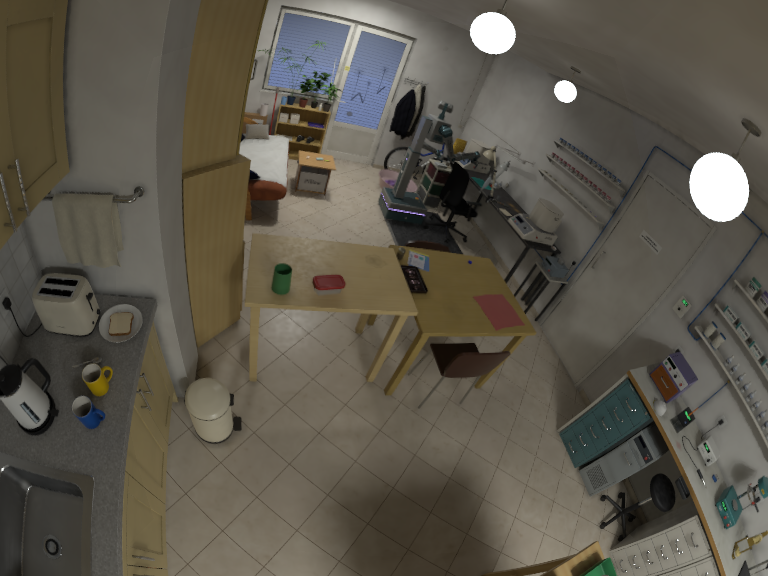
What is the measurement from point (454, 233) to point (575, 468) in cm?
326.4

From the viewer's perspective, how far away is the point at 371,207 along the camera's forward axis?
14.239 ft

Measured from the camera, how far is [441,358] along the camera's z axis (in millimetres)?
2175

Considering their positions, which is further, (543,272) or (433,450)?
(543,272)

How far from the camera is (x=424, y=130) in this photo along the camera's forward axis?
141.03 inches

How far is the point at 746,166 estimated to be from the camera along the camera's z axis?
3.601 ft

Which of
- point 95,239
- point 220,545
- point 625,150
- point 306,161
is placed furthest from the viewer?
point 306,161

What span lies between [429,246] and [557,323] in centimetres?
179.2

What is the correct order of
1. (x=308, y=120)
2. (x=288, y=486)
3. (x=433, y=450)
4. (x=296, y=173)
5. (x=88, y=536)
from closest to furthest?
(x=88, y=536), (x=288, y=486), (x=433, y=450), (x=296, y=173), (x=308, y=120)

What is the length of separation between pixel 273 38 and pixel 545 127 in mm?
3825

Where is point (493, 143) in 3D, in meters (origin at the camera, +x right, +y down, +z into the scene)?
(1.603, -2.115, 4.509)

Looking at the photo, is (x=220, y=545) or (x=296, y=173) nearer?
(x=220, y=545)

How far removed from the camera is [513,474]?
2109 mm

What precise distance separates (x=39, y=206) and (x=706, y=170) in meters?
2.53

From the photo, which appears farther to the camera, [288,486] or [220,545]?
[288,486]

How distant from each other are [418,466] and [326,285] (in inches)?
51.42

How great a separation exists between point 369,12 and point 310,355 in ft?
14.68

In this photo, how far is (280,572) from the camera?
1.27m

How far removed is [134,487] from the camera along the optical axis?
2.864 feet

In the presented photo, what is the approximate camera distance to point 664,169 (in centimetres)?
214.4

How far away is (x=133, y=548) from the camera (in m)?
0.71

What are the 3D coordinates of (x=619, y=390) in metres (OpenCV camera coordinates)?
(1.740, 0.757, 2.023)

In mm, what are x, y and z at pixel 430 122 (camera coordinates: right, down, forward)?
(526, -1872, 3524)
